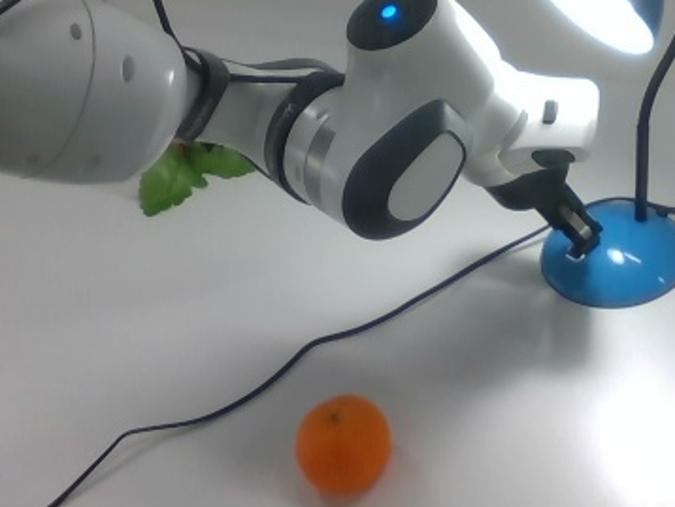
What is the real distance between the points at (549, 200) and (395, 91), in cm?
21.1
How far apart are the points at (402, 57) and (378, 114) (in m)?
0.043
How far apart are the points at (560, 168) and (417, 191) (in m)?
0.174
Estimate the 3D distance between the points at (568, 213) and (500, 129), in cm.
13.5
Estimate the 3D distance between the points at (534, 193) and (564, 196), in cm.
3.4
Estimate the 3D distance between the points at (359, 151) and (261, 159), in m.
0.108
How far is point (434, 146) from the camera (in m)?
0.791
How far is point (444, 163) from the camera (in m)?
0.803
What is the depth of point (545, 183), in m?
0.923
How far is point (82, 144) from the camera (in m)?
0.609
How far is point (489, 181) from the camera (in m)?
0.895
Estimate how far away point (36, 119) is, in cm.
59.6
